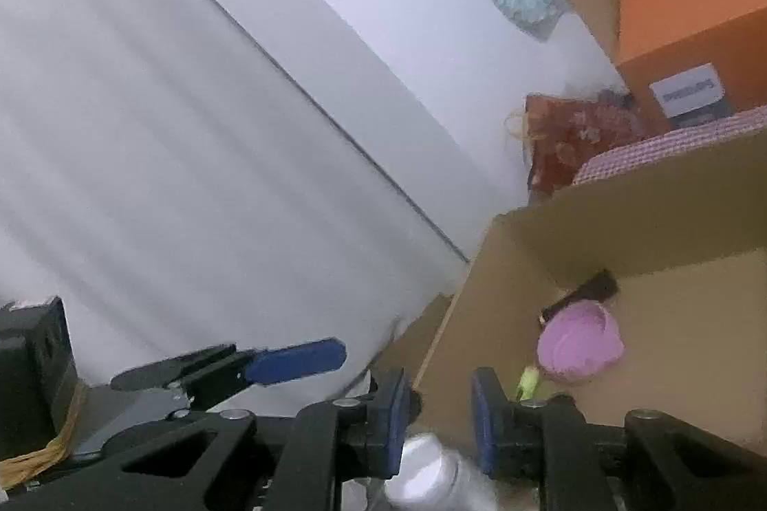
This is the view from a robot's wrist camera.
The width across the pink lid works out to 7.2 centimeters.
